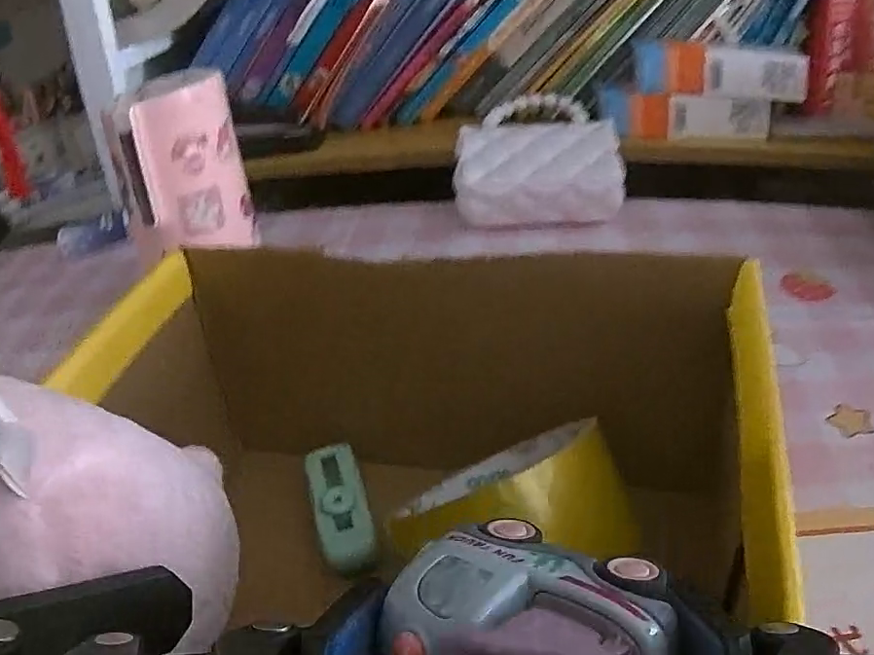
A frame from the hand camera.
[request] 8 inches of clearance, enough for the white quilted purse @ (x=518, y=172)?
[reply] Yes
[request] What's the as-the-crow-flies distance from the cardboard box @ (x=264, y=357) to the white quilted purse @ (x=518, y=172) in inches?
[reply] 11
